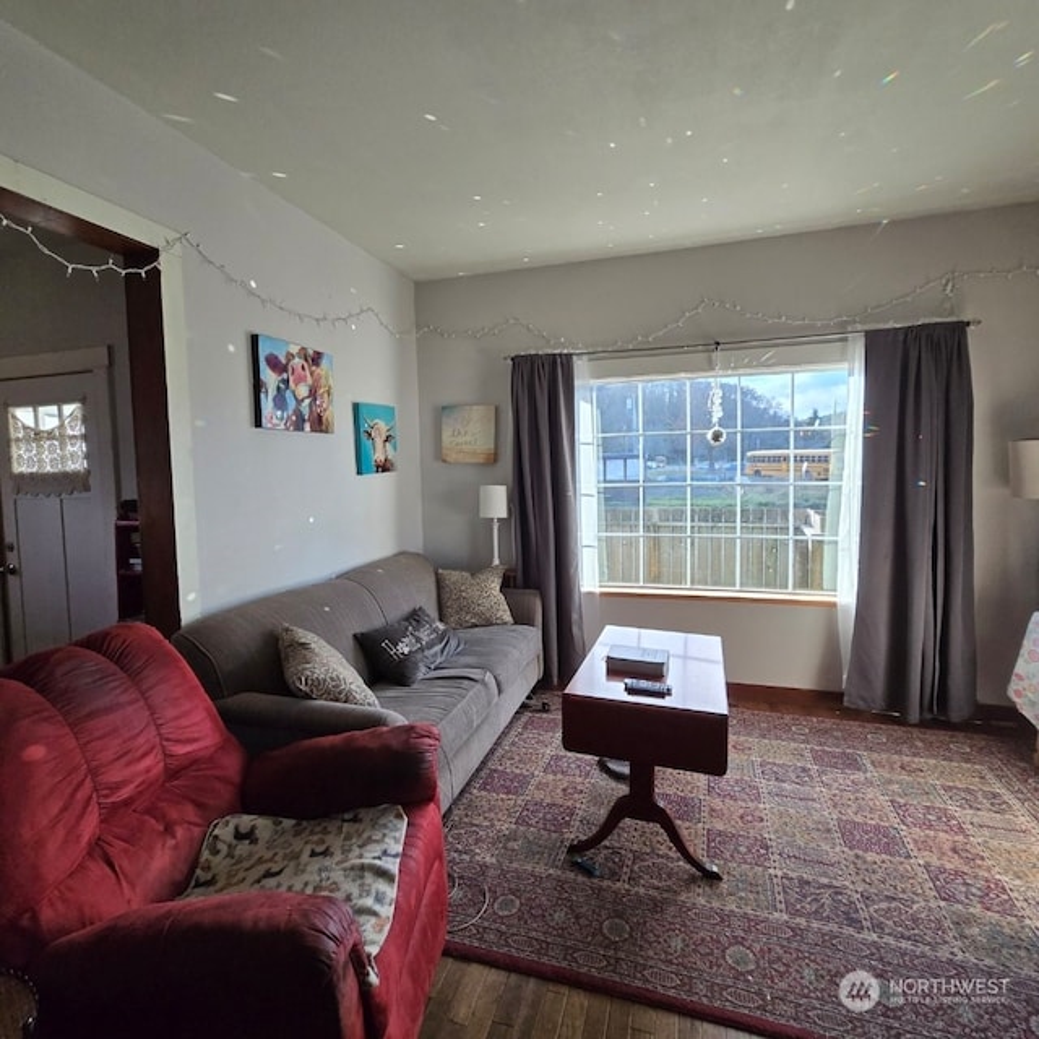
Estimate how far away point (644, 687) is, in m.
2.084
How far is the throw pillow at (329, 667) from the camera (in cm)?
206.8
